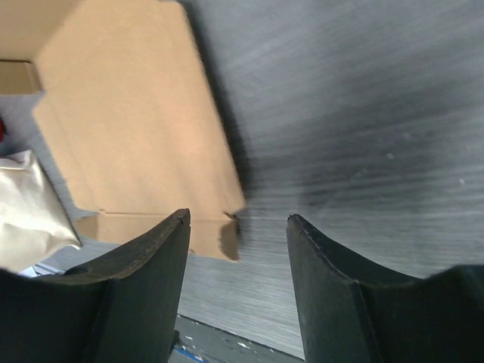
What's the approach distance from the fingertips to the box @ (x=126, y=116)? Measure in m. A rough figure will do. 0.09 m.
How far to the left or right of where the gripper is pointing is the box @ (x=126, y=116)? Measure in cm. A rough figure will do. 8 cm left.
